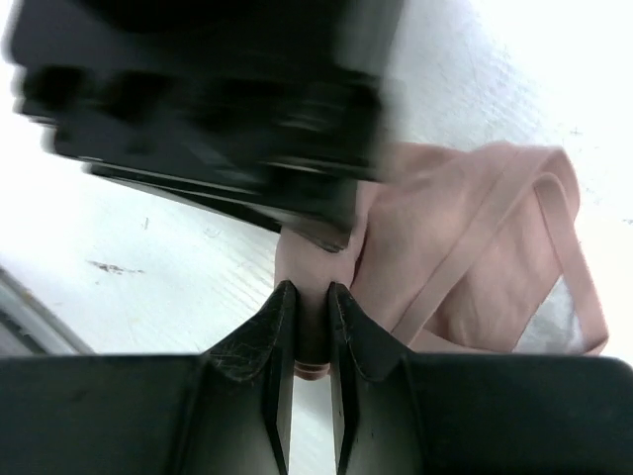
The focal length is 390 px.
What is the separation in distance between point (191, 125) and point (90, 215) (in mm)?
159

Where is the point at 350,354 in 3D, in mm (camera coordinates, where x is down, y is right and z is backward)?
(24, 7, -78)

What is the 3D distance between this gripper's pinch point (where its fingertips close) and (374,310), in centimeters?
2.8

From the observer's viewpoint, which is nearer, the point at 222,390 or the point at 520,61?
the point at 222,390

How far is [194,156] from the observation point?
0.062 m

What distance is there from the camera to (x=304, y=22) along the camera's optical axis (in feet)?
0.174

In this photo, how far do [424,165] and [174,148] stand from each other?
116 mm

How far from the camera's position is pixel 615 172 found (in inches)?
5.86

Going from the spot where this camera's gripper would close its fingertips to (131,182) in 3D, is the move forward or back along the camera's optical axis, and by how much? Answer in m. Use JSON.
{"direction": "back", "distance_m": 0.055}

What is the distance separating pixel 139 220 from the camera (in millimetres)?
187

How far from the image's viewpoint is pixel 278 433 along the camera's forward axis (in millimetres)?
79

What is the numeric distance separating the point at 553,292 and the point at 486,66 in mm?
94

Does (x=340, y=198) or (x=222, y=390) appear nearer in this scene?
(x=222, y=390)

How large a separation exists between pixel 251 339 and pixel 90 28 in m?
0.069

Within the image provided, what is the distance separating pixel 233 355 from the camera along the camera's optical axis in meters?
0.078

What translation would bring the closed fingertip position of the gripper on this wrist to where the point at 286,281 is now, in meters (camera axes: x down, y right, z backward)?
(-0.002, -0.007, 0.007)

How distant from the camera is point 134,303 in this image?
18.7cm

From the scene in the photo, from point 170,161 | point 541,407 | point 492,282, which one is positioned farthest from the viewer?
point 492,282

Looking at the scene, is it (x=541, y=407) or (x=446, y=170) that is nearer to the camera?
(x=541, y=407)

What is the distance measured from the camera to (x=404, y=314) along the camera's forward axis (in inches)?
5.91

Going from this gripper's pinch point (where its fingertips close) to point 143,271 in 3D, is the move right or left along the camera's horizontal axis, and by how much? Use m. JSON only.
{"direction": "left", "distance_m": 0.079}

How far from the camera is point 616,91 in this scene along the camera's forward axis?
14.9 cm

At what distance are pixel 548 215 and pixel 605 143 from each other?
38 millimetres

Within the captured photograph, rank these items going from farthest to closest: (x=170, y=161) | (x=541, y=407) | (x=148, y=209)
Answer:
(x=148, y=209), (x=170, y=161), (x=541, y=407)

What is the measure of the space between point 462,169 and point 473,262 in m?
0.036

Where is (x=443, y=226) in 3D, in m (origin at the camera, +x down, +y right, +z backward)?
(-0.004, 0.049, -0.147)

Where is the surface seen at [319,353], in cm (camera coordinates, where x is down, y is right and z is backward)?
(4.0, 0.2, -13.3)
